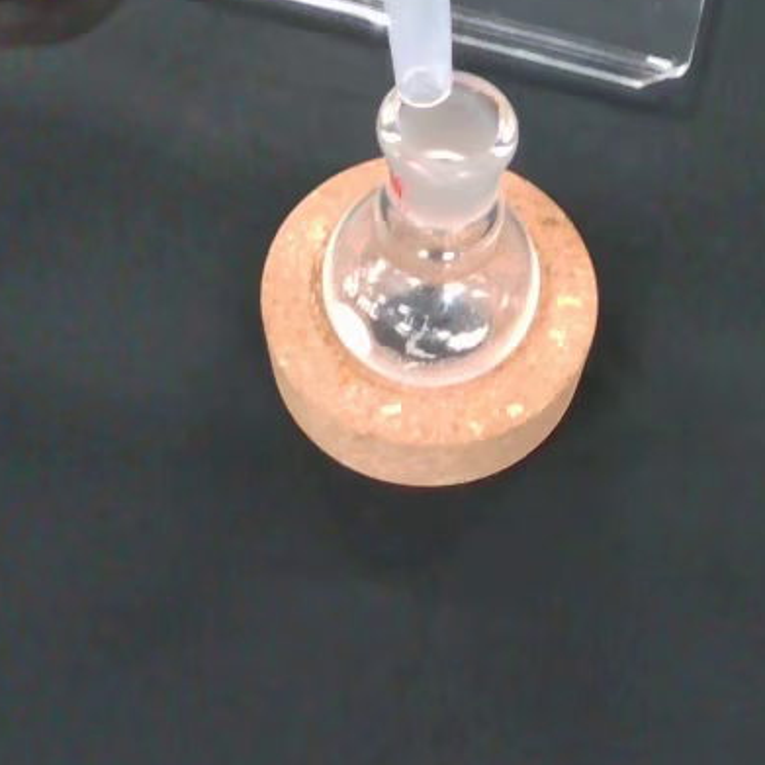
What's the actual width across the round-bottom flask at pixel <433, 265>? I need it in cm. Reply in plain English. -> 4.3 cm or so.
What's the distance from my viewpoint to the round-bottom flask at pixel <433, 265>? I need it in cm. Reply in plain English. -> Roughly 25.0 cm.
